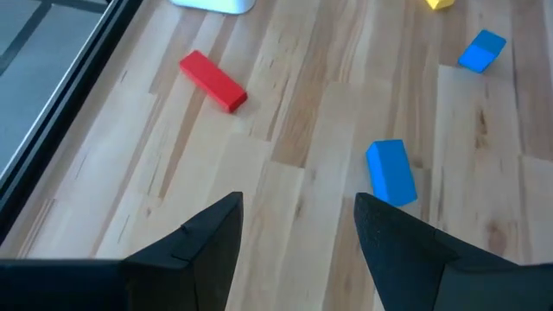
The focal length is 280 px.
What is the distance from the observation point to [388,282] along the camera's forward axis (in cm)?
8.3

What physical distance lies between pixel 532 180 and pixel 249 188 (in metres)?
0.297

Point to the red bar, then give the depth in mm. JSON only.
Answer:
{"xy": [212, 81], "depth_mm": 325}

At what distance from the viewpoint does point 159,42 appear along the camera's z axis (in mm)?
365

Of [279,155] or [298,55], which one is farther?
[298,55]

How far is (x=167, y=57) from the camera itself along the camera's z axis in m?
0.356

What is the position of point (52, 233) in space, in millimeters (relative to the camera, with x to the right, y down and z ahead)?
(-228, 76, 279)

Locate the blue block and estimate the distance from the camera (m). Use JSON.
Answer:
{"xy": [390, 171], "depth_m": 0.265}

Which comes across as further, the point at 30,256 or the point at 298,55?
the point at 298,55

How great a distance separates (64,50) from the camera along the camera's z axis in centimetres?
146.9

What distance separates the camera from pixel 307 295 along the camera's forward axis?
256mm

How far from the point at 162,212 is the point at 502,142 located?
1.226 feet

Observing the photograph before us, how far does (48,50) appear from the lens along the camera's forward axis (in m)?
1.472

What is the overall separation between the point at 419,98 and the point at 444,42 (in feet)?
0.313

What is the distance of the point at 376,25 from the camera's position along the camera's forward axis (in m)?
0.369

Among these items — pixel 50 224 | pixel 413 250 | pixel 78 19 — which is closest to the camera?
pixel 413 250

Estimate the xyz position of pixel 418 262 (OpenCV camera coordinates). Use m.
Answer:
(0.035, 0.026, 0.069)

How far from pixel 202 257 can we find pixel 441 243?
0.057 m

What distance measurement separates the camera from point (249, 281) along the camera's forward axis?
26.1 centimetres
